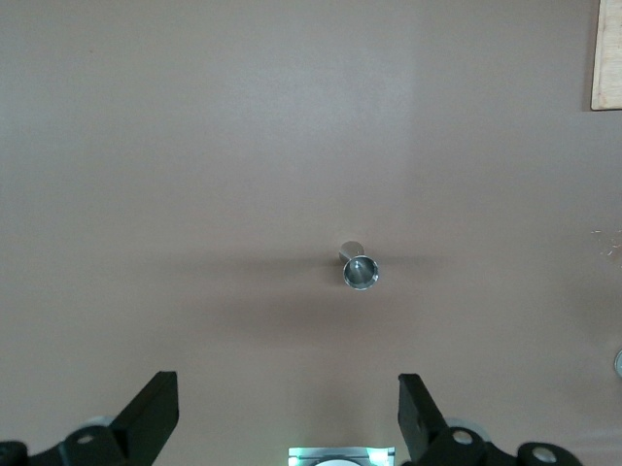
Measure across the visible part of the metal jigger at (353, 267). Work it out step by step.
Real span ≈ 4.3 cm
Edge pixels: (343, 276), (367, 256)
Apparent span = sqrt((367 - 343)^2 + (276 - 256)^2) = 31 px
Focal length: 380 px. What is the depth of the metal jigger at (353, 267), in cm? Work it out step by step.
Distance from the camera = focal length * real span / apparent span = 380 * 4.3 / 31 = 52.7 cm
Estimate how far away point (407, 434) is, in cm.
13.7
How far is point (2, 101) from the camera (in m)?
0.55
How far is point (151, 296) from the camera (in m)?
0.62
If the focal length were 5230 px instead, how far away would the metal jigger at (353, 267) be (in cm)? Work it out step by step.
Distance from the camera = focal length * real span / apparent span = 5230 * 4.3 / 31 = 725.5 cm
